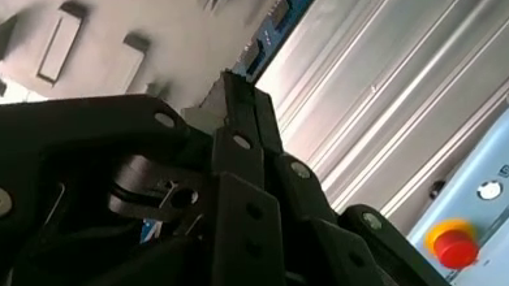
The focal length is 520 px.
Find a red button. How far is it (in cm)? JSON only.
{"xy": [454, 247], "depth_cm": 37.0}
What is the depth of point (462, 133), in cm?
39.0
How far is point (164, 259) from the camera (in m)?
0.08
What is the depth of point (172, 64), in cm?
36.7
